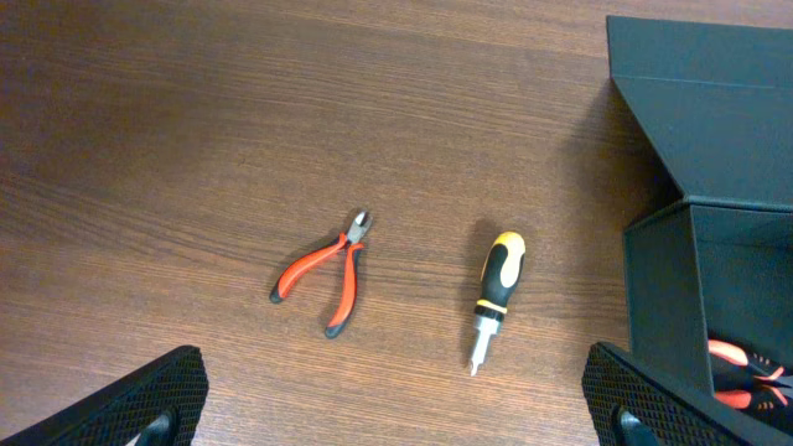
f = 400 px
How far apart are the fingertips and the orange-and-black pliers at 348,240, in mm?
258
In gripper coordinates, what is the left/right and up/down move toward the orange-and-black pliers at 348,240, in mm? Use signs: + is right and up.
(-41, -95)
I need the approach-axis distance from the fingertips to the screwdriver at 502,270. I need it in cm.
20.3
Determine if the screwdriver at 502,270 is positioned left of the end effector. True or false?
False.
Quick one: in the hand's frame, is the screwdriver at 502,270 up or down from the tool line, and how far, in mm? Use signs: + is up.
-104
